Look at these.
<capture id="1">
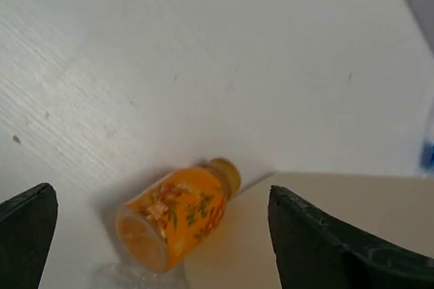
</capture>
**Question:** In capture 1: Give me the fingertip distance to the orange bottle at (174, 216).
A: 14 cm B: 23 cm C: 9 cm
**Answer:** A

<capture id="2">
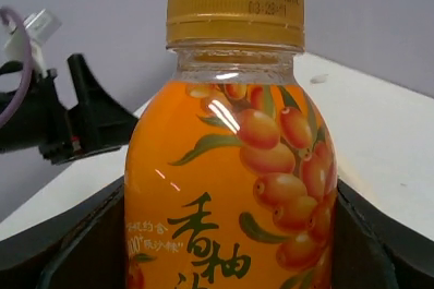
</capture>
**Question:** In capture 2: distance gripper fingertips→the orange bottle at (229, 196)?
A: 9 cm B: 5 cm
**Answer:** B

